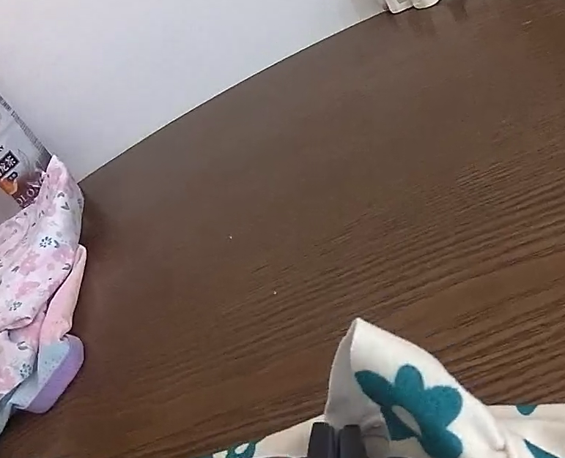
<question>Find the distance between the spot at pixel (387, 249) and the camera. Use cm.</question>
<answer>23.1 centimeters</answer>
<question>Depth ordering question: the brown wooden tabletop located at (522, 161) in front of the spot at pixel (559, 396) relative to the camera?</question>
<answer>no</answer>
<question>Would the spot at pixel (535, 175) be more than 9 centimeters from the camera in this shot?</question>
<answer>yes</answer>
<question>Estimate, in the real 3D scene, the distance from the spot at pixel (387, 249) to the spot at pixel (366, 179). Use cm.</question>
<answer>5.9 centimeters</answer>
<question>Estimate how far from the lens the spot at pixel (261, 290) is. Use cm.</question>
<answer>25.7 centimeters</answer>
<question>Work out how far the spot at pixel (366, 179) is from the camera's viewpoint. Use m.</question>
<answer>0.279 meters</answer>
